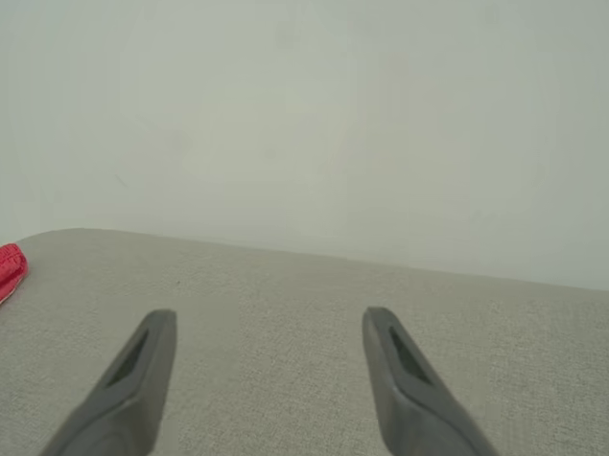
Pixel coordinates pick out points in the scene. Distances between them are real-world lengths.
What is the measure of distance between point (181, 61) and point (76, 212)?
35.8 cm

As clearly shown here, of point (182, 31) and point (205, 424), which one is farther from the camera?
point (182, 31)

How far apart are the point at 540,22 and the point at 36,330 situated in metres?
0.517

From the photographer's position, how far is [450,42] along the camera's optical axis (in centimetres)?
48.8

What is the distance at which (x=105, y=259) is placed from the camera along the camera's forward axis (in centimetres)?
49.0

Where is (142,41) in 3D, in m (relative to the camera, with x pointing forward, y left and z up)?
(0.630, 0.212, 0.242)

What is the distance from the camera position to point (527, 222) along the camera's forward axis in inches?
20.52

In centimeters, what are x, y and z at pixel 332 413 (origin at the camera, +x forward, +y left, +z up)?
(26.4, -1.6, -10.7)

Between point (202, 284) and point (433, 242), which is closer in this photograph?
point (202, 284)

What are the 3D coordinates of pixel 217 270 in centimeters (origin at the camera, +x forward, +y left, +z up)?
(44.4, 8.3, -4.1)

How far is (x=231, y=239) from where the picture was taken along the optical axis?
69.4 cm

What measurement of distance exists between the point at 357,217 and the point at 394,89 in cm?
15.8

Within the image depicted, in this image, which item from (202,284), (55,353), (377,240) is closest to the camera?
(55,353)

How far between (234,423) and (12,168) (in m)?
0.776

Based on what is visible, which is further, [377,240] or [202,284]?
[377,240]

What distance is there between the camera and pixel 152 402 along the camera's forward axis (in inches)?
3.24

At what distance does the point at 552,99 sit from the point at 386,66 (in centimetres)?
16.5

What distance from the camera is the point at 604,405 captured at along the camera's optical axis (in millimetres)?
262

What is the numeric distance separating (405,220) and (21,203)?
2.319 ft

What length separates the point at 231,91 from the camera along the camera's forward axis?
1.986 feet

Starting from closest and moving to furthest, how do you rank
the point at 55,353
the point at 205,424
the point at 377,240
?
the point at 205,424, the point at 55,353, the point at 377,240

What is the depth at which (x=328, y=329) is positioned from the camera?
342 millimetres

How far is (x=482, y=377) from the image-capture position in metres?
0.288
